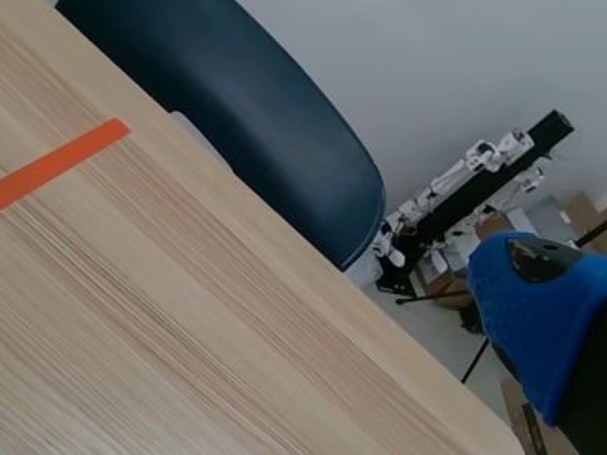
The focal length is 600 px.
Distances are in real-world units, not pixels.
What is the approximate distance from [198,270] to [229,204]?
0.095m

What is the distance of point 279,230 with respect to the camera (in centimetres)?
59.7

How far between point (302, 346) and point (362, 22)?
1015 mm

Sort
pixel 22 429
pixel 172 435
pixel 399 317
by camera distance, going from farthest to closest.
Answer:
1. pixel 399 317
2. pixel 172 435
3. pixel 22 429

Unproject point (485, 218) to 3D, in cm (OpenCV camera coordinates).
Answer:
(58.3, -2.9, 194.7)

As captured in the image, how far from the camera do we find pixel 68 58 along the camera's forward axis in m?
0.549

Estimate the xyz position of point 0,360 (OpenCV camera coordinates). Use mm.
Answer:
(-181, 80, 350)

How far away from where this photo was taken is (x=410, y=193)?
1.918 m

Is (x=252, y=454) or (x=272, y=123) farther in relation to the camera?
(x=272, y=123)

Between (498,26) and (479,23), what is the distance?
6.1 cm

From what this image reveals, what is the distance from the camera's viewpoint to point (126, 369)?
40.0cm

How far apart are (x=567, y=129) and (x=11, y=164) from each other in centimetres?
151.2

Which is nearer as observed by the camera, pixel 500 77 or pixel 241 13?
pixel 241 13

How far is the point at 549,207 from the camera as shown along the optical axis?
215.6cm

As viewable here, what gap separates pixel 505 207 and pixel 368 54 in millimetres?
805

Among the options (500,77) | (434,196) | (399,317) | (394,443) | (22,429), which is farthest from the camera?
(399,317)

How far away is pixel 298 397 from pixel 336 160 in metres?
0.268

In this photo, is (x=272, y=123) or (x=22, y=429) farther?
(x=272, y=123)

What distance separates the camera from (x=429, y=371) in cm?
61.7

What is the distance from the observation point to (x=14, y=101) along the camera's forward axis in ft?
1.563

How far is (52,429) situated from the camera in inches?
13.64

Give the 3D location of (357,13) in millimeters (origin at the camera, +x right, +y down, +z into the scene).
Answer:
(119, -474, 1331)

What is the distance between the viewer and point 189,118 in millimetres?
655
